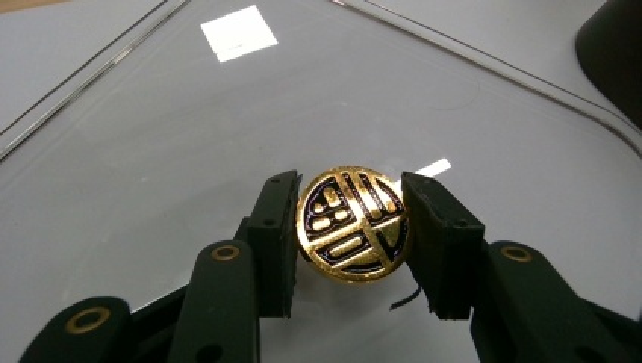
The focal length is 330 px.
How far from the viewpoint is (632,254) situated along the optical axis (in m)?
0.135

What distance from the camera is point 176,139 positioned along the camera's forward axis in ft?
0.434

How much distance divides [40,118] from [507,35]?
23.5 cm

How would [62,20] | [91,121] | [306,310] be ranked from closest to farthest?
[306,310] < [91,121] < [62,20]

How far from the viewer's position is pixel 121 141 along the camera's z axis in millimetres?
129

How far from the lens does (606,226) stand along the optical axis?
140mm

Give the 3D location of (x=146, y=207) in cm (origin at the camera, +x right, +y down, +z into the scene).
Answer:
(-6.3, 1.0, 11.9)

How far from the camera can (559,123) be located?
6.38 inches

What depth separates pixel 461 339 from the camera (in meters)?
0.113

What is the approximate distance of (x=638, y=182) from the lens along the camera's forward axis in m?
0.152

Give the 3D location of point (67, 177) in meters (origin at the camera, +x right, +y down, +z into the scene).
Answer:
(-0.094, -0.001, 0.121)

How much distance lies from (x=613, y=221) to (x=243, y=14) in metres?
0.199

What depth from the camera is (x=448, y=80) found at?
0.165 m

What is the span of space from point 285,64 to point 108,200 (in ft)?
0.313

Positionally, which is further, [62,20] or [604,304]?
[62,20]

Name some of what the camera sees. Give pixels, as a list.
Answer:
- gold knob (352, 224)

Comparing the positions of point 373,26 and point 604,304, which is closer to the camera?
point 604,304

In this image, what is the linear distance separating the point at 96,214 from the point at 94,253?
0.014 metres
